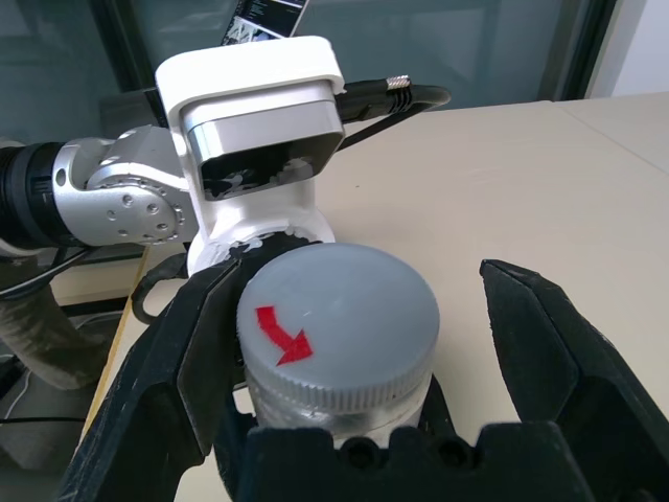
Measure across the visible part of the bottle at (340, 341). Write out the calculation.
Actual span: about 4.8 cm
Edge pixels: (236, 323), (433, 357)
Apparent span = sqrt((433 - 236)^2 + (357 - 323)^2) = 200 px
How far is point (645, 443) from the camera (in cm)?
6.5
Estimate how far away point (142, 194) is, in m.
0.176
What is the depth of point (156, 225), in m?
0.188
